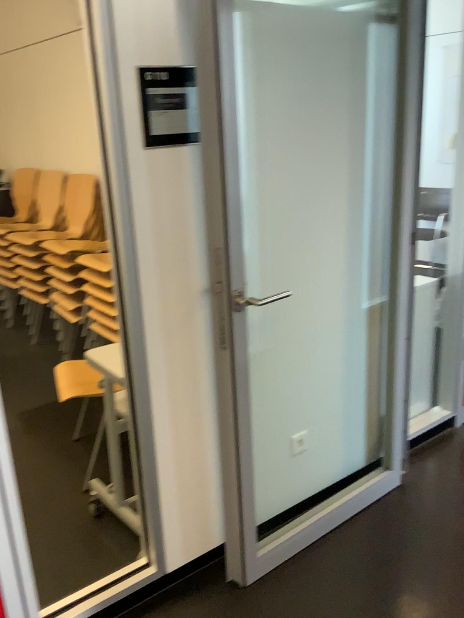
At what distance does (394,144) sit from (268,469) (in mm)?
1302

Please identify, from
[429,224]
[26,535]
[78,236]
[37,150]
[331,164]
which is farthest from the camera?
[37,150]

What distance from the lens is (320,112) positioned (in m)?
2.14

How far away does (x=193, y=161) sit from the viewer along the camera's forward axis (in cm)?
174

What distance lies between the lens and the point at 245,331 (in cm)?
212

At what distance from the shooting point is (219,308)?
183 cm

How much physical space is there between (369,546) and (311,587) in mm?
311

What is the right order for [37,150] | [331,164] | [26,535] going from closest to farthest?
1. [331,164]
2. [26,535]
3. [37,150]

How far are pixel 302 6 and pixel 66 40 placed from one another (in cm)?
262

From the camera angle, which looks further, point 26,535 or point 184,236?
point 26,535

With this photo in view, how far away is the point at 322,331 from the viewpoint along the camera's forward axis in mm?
2401

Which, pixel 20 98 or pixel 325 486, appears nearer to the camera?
pixel 325 486

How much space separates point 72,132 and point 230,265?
300 cm

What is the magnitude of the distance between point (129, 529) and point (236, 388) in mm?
762

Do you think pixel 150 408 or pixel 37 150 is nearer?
pixel 150 408

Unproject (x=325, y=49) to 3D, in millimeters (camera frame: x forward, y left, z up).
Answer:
(2094, -320, 887)

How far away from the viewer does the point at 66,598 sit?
1.98m

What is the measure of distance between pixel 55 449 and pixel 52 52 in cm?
278

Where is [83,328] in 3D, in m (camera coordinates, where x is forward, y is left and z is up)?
(3.50, 0.85, -0.11)

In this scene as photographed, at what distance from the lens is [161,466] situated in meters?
2.03

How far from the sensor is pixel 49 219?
4.39 meters

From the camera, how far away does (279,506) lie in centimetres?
242

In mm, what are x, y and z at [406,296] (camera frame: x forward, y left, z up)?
(2429, -689, 48)
